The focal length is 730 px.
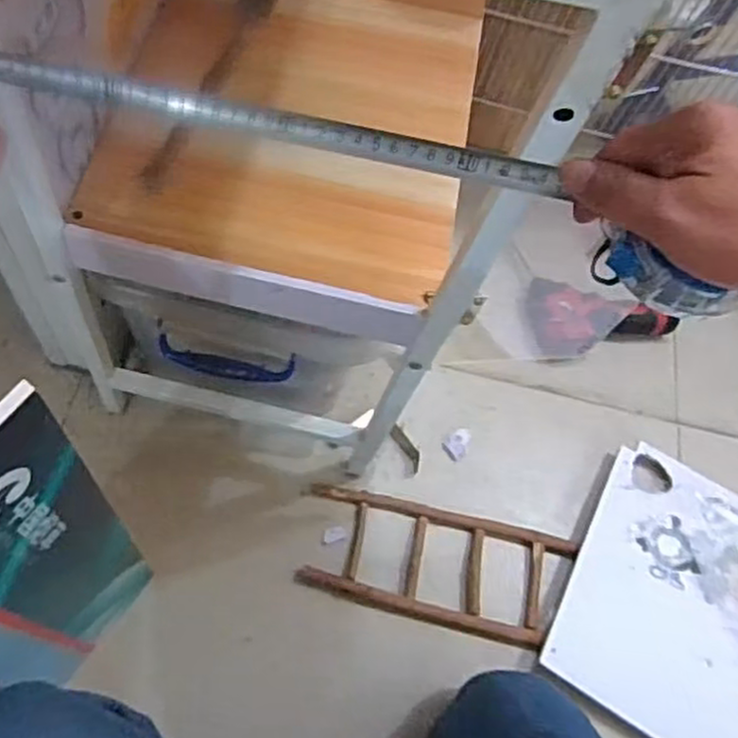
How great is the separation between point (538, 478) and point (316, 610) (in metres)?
0.331

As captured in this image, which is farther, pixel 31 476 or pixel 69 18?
pixel 69 18

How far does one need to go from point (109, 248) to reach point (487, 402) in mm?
585

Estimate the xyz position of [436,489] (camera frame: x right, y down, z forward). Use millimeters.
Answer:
(76, 146, 974)

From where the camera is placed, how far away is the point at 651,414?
1080mm

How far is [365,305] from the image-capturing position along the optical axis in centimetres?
58.9

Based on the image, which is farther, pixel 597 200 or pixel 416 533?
pixel 416 533

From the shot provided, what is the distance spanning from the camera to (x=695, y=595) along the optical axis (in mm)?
954

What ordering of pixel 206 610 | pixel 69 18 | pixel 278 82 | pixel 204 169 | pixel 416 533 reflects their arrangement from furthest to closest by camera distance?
pixel 416 533, pixel 206 610, pixel 278 82, pixel 204 169, pixel 69 18

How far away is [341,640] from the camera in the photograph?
866mm

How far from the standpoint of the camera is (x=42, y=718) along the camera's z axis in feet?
1.607

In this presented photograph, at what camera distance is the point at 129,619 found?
0.834 metres

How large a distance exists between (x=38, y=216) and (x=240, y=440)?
1.529 feet

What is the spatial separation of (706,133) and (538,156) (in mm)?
77

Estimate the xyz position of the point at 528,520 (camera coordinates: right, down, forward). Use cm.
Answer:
(18.8, 18.1, 98.2)

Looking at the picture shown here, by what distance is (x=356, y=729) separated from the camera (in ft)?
2.727

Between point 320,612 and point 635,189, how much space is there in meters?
0.657

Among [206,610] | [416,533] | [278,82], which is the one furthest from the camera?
[416,533]

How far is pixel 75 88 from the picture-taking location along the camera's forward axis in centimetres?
37.2

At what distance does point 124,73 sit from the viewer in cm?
66.6

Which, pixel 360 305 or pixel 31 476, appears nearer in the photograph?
pixel 31 476

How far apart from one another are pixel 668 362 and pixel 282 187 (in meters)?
0.655

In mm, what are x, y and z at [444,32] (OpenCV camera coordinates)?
(80, -372, 790)
